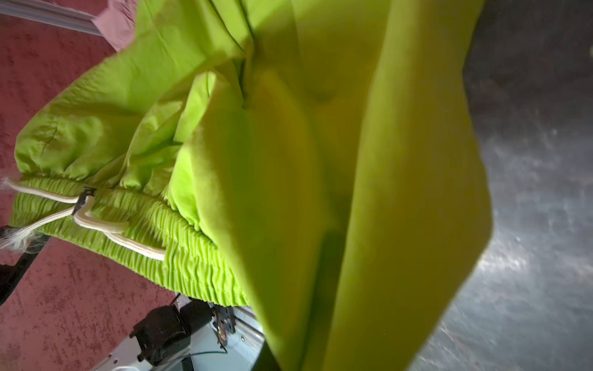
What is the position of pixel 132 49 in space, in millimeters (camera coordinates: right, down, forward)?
(-189, -143, 243)

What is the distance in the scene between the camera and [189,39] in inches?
9.38

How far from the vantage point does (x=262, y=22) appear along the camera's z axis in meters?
0.209

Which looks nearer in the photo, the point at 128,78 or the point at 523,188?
the point at 523,188

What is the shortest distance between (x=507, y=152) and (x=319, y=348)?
0.169 metres

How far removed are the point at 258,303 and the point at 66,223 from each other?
0.251m

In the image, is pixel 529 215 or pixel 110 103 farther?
pixel 110 103

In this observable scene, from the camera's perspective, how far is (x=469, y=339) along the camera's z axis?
6.77 inches

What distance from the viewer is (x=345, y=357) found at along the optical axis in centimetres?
6.5

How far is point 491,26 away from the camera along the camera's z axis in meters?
0.134

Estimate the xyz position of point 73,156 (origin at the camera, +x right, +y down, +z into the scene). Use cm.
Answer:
(-25.2, -2.5, 23.8)

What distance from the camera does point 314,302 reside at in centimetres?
8.4

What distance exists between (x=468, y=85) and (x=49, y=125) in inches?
16.20

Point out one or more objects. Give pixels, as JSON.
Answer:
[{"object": "green fabric", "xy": [320, 192]}]

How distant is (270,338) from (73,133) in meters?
0.316

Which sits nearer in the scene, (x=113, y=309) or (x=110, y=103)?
(x=110, y=103)

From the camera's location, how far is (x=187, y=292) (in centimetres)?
15.7

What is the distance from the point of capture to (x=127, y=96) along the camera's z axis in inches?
10.22
